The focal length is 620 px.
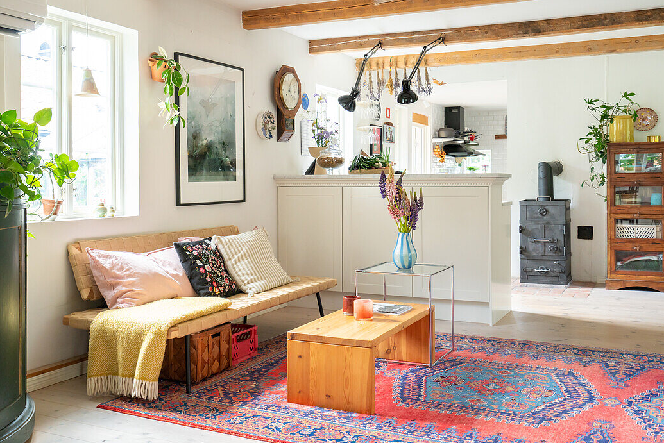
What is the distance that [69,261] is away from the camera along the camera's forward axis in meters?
3.66

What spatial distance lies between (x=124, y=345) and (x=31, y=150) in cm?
109

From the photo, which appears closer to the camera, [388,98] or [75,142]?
[75,142]

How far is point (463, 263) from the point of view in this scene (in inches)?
196

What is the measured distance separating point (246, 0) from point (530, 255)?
412 centimetres

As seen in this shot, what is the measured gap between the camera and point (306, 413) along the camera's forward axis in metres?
3.03

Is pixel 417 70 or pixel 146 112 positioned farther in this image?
pixel 417 70

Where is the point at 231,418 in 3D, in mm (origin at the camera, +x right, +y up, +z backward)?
(-478, -938, -2956)

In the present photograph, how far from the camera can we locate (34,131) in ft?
9.03

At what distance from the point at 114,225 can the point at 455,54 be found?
14.3ft

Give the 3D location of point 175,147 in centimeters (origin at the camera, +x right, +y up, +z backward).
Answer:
(-113, 53, -450)

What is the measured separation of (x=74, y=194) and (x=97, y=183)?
0.69ft

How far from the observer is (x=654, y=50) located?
6.62m

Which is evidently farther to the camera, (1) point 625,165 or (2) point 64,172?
(1) point 625,165

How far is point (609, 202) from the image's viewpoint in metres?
6.54

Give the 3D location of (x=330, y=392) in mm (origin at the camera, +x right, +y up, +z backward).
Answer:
(-6, -850, -3087)

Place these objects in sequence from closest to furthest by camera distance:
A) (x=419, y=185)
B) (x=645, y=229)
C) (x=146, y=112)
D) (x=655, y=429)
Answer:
(x=655, y=429) < (x=146, y=112) < (x=419, y=185) < (x=645, y=229)

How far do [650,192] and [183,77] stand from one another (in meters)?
4.82

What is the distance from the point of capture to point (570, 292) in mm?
6389

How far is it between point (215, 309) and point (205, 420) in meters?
0.74

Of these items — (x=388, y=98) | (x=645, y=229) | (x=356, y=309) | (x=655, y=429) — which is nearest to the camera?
(x=655, y=429)

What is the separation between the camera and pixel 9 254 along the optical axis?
2680 millimetres

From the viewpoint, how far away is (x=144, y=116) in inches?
166
